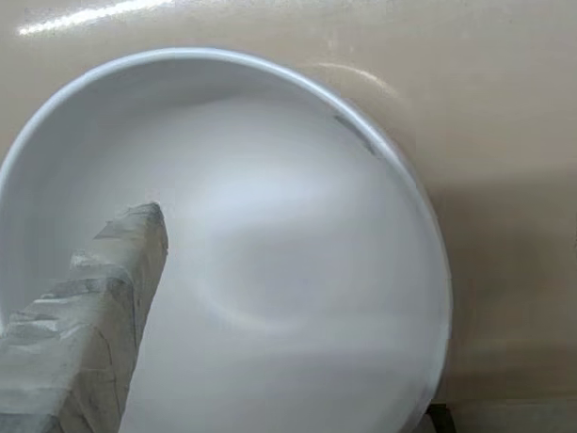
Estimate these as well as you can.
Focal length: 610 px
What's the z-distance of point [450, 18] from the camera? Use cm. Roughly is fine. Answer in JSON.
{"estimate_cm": 17}
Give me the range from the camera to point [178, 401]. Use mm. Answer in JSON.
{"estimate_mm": 180}
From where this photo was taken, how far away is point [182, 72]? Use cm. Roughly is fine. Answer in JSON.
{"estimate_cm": 14}
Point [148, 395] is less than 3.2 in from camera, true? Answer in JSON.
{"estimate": false}
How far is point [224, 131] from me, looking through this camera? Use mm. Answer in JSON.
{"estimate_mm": 176}
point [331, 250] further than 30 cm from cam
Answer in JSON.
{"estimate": false}
